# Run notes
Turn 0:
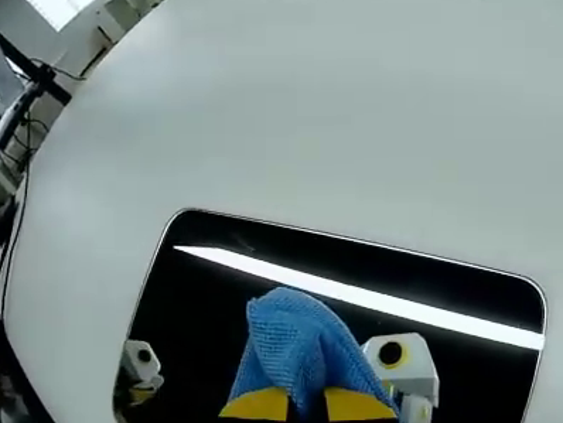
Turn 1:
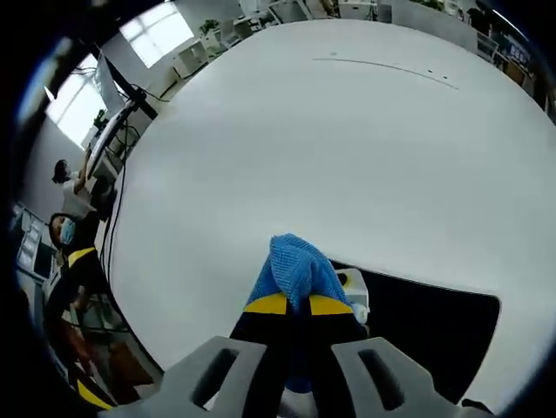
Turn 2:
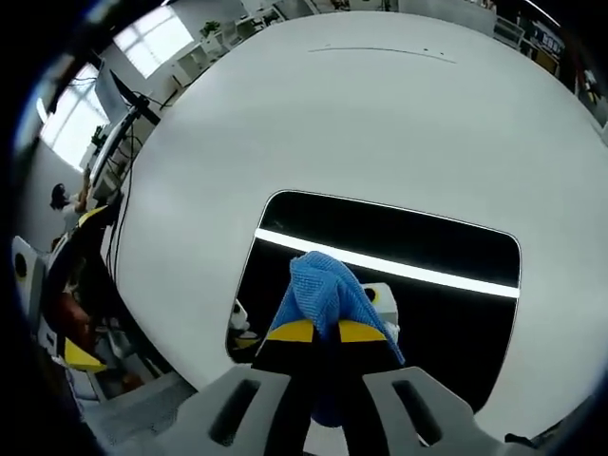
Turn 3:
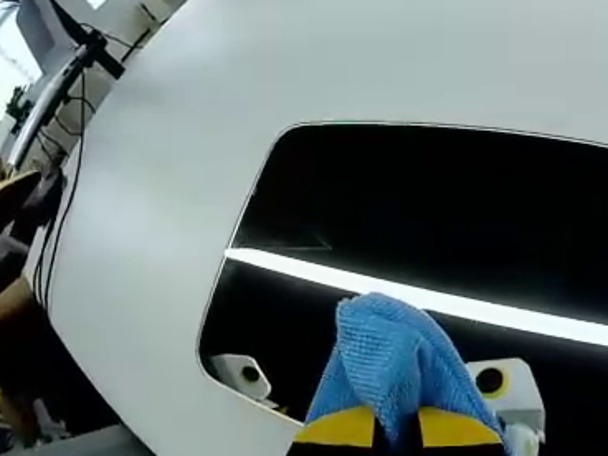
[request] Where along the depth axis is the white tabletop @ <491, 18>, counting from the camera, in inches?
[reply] 7.6 inches
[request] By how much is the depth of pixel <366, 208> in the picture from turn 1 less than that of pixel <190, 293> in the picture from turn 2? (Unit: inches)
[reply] 1.1 inches
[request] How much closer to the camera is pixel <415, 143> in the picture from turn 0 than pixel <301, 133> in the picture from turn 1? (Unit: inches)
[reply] 1.1 inches
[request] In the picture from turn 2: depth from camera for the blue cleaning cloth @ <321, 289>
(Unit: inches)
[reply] 3.8 inches
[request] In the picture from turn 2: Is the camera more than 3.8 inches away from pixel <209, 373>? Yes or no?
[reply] Yes
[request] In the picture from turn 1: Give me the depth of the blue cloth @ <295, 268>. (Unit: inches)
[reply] 3.7 inches
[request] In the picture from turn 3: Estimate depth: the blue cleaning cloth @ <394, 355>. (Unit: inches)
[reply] 3.5 inches
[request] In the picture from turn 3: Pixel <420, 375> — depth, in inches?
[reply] 3.5 inches
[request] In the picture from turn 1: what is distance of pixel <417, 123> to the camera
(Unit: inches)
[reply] 6.1 inches
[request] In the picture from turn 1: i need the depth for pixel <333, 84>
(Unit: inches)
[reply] 8.5 inches
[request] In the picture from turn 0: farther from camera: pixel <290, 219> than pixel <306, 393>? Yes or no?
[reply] Yes
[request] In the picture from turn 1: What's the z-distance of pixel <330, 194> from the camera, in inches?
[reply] 6.1 inches
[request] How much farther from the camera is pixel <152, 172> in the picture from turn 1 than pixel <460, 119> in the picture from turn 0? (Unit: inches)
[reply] 4.2 inches
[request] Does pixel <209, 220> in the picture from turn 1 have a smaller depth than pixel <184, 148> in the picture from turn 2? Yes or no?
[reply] Yes
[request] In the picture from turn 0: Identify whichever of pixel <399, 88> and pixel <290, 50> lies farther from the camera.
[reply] Pixel <290, 50>
